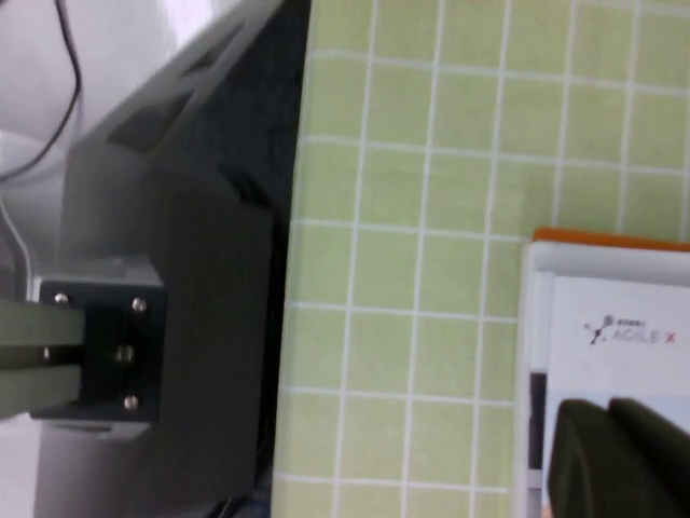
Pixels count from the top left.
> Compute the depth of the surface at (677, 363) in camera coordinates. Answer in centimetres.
36.0
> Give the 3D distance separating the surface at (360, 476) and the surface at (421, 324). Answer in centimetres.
9.7
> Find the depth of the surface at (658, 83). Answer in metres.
0.406
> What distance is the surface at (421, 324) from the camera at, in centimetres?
39.5
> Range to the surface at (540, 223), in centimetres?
40.0
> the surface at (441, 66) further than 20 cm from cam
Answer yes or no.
yes
